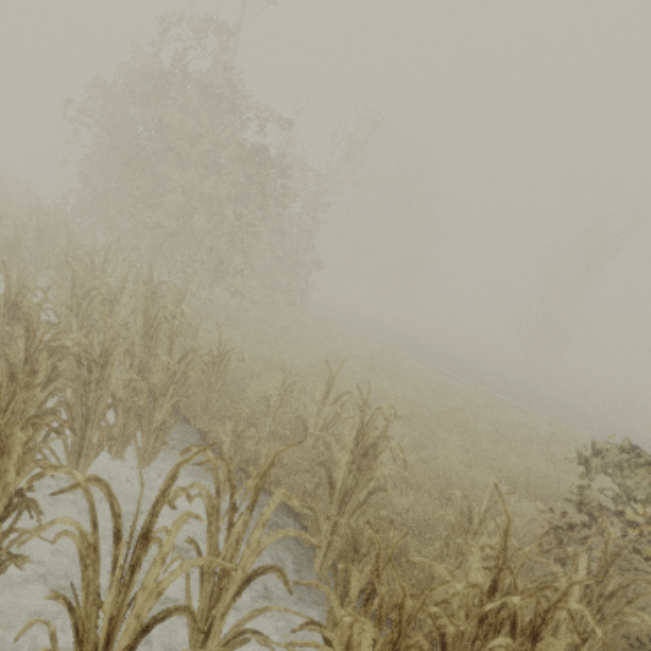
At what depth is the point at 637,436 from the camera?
20263 mm

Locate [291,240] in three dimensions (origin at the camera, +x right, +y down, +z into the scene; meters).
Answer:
(-1.37, -3.10, 21.63)

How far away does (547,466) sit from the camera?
1058 cm

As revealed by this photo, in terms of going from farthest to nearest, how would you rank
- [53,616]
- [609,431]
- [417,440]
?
[609,431]
[417,440]
[53,616]

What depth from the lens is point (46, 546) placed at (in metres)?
4.53

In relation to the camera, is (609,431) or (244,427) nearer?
(244,427)

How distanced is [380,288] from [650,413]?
21414mm

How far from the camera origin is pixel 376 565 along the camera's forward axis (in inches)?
126

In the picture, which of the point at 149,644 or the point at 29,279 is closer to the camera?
the point at 149,644

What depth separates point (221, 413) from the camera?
807 centimetres

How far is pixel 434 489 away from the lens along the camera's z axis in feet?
25.5

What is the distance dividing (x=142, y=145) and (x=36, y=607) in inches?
620

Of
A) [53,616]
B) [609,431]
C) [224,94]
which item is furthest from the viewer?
[609,431]

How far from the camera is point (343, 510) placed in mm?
5273

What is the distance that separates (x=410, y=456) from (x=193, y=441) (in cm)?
378

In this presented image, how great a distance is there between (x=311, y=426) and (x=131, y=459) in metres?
2.27

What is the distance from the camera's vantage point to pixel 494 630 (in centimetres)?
326

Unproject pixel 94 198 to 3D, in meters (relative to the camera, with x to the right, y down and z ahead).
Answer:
(-8.73, -4.70, 20.82)

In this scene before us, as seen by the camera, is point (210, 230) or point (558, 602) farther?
point (210, 230)
